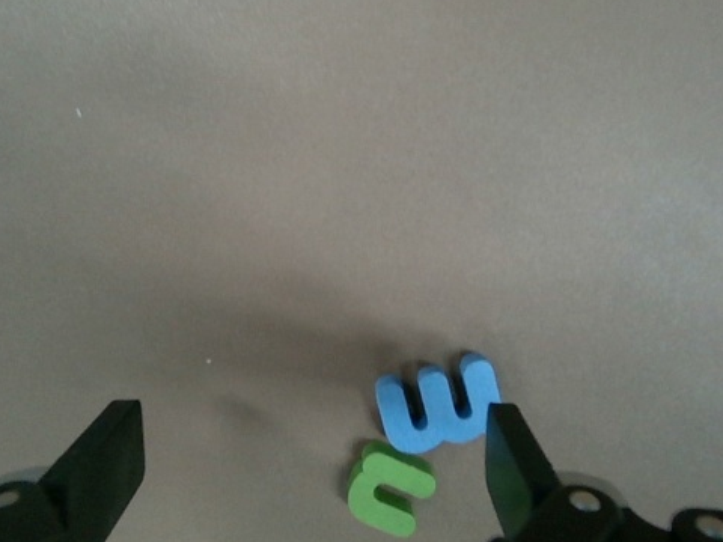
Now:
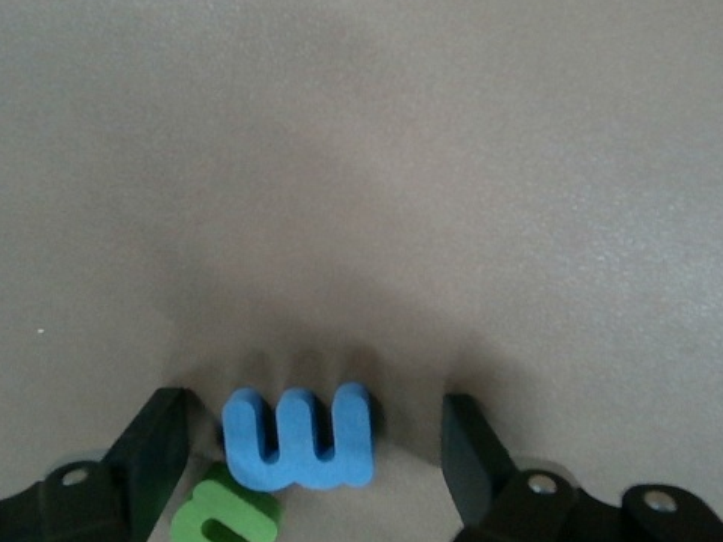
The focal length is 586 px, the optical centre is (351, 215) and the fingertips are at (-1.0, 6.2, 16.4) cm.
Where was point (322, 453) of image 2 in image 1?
[461, 412]
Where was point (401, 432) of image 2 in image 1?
[520, 385]
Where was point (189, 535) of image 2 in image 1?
[364, 501]
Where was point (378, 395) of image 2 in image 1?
[497, 358]
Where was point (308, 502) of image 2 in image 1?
[456, 454]
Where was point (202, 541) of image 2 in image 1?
[376, 504]
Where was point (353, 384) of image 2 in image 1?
[474, 353]
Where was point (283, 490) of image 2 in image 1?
[436, 448]
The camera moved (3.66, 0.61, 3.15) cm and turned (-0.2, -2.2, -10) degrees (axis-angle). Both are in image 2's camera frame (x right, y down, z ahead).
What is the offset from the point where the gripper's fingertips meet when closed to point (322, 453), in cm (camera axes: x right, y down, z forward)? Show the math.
Same point in image 1: (461, 412)
Lens distortion: small
With the camera's turn undone = (461, 412) rotated by (0.2, 2.2, 10) degrees = (448, 429)
Disparity in x = 448 − 322 = 126 px
Pixels from centre = 448 − 351 = 97 px
Depth = (focal length × move right − pixels from centre × move ahead) ÷ disparity = (586 × 3.66 − 97 × 3.15) ÷ 126 = (2144.76 − 305.55) ÷ 126 = 1839.21 ÷ 126 = 14.6 cm
Right of the camera = (x − centre x) × depth ÷ focal length = (322 − 351) × 14.6 ÷ 586 = -0.7 cm
Down from the camera = (y − centre y) × depth ÷ focal length = (453 − 215) × 14.6 ÷ 586 = 5.9 cm
From the fingertips = (right, down, depth) − fingertips = (-0.7, 5.9, 14.6) − (-1.0, 6.2, 16.4) = (0.3, -0.3, -1.8) cm
Would closing now pinch that exact spot? yes
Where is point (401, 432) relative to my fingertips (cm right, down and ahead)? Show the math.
Same point in image 1: (520, 385)
Lens distortion: small
With the camera's turn undone = (520, 385) rotated by (0.2, 2.2, 10) degrees = (512, 414)
Disparity in x = 512 − 401 = 111 px
Pixels from centre = 512 − 351 = 161 px
Depth = (focal length × move right − pixels from centre × move ahead) ÷ disparity = (586 × 3.66 − 161 × 3.15) ÷ 111 = (2144.76 − 507.15) ÷ 111 = 1637.61 ÷ 111 = 14.8 cm
Right of the camera = (x − centre x) × depth ÷ focal length = (401 − 351) × 14.8 ÷ 586 = 1.3 cm
Down from the camera = (y − centre y) × depth ÷ focal length = (432 − 215) × 14.8 ÷ 586 = 5.5 cm
From the fingertips = (right, down, depth) − fingertips = (1.3, 5.5, 14.8) − (-1.0, 6.2, 16.4) = (2.3, -0.7, -1.6) cm
Would closing now pinch that exact spot? maybe
